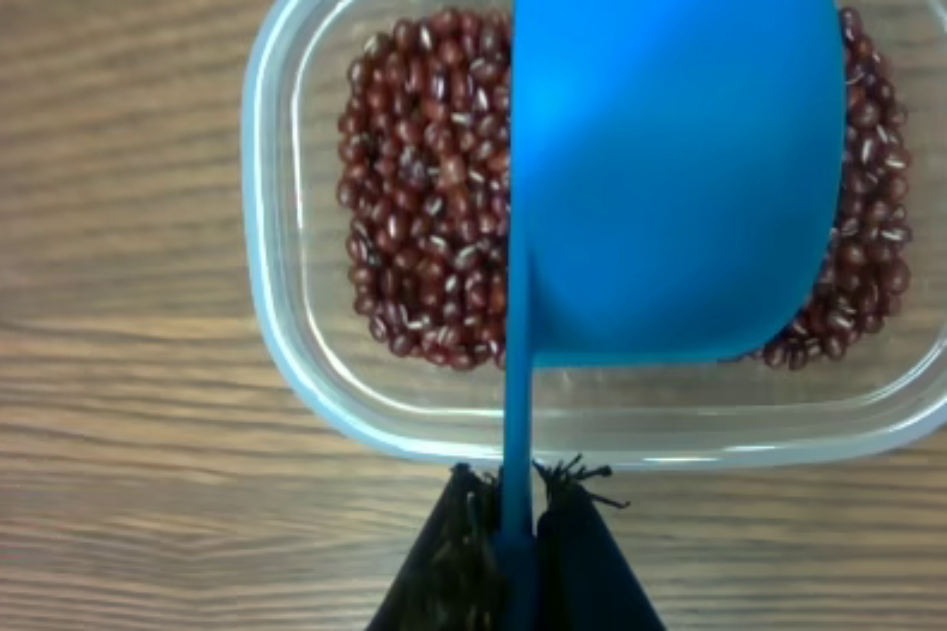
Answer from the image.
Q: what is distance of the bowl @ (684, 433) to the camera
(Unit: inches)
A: 6.7 inches
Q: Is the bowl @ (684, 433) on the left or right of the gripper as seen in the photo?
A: right
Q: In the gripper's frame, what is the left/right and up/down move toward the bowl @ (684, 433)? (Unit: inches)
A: right by 1.3 inches, then down by 1.5 inches
